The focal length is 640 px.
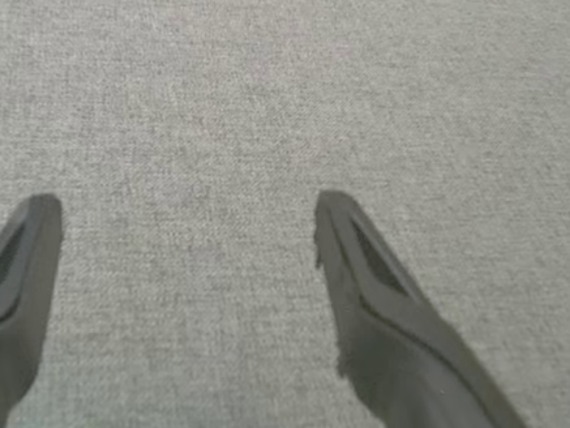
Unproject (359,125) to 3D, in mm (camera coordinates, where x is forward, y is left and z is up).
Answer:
(183, -20, 25)

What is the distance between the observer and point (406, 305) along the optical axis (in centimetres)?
8.4

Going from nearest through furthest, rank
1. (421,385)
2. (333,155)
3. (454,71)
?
(421,385)
(333,155)
(454,71)

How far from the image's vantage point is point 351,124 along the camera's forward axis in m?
0.183

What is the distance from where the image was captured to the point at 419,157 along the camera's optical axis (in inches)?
7.13

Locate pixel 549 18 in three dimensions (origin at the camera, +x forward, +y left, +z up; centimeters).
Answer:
(25.6, -10.1, 7.6)

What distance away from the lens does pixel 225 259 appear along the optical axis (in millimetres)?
143

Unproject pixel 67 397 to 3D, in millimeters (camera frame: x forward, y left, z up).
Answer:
(116, 40, -34)

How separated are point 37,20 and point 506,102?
147mm

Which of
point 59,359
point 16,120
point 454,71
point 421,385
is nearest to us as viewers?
point 421,385

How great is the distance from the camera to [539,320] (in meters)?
0.157

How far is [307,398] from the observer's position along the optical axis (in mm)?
129

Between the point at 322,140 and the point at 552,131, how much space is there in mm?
76

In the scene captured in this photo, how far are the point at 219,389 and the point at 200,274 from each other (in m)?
0.026

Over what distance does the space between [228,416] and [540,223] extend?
100mm

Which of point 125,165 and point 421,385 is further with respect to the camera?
point 125,165

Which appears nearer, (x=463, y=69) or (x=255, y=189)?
(x=255, y=189)

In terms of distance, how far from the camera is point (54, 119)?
0.156 m

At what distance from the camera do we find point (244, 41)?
0.647ft

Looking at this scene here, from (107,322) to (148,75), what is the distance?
7.8cm

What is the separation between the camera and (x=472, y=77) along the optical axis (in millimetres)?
212

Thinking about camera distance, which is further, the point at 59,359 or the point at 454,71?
the point at 454,71

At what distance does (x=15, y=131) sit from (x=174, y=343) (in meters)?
0.068
